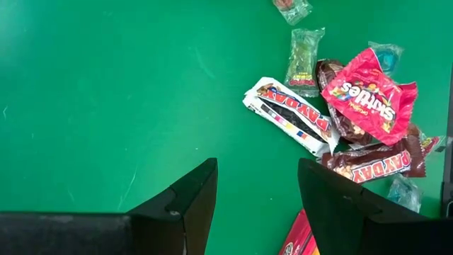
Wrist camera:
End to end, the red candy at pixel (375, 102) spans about 7.9 centimetres.
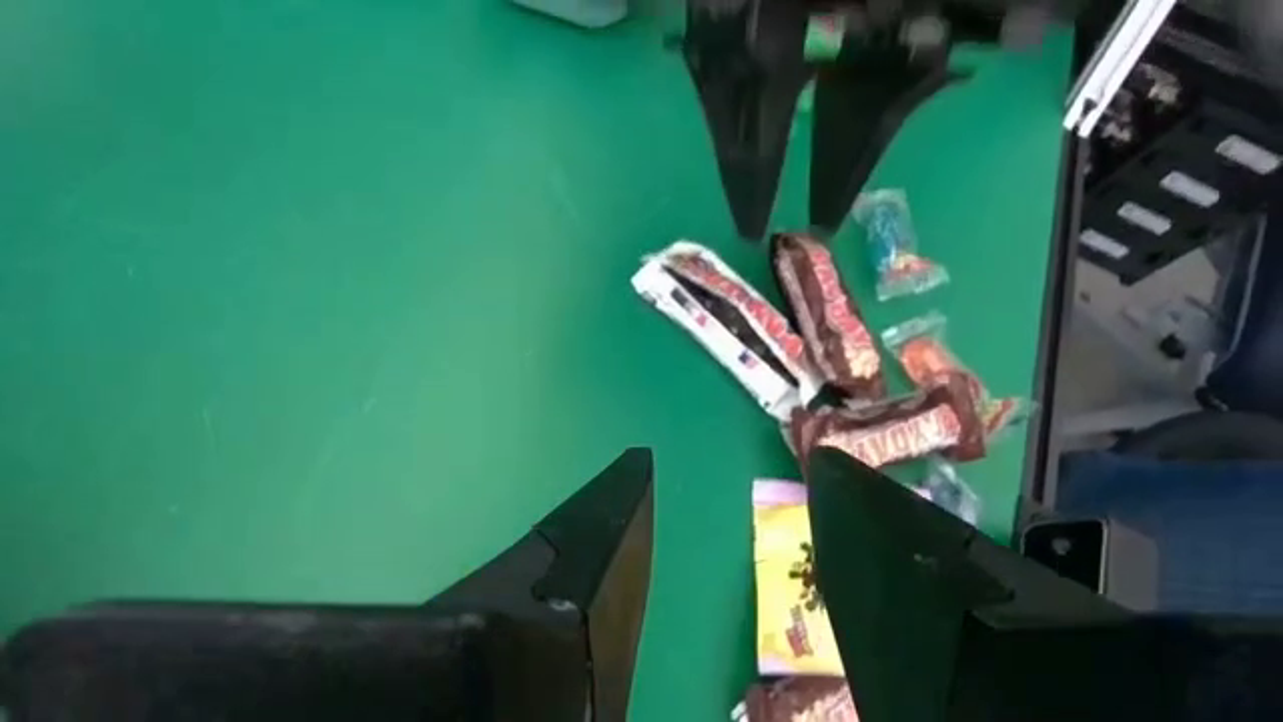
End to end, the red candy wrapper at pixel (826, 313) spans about 9.2 centimetres.
